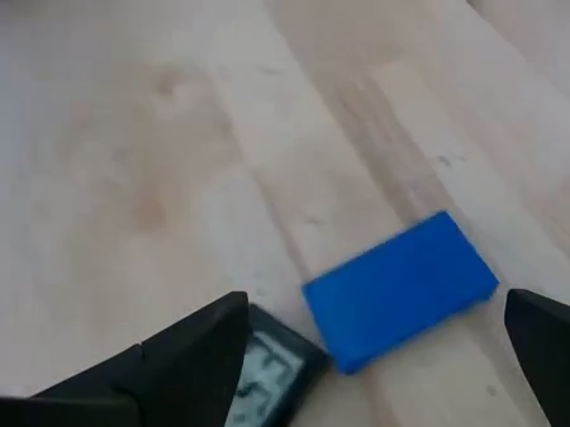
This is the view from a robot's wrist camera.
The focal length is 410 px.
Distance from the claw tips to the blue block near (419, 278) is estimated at 3.9 centimetres.
